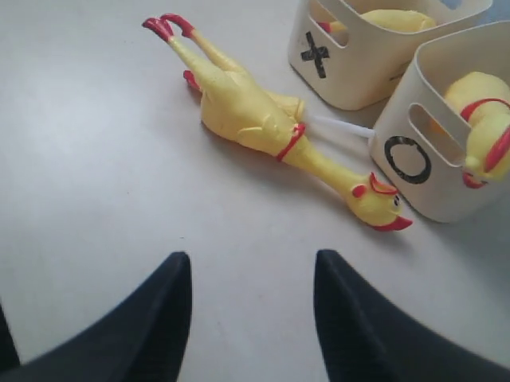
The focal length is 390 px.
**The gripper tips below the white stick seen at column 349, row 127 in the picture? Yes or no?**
yes

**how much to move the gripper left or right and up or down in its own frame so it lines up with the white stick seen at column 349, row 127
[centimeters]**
right by 12.8cm / down by 4.8cm

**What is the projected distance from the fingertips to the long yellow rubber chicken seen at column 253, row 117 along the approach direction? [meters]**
approximately 0.328m

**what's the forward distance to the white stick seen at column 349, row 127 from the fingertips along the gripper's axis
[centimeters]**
approximately 39.1cm

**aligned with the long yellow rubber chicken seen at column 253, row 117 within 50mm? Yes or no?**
yes

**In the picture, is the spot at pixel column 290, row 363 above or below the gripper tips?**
below

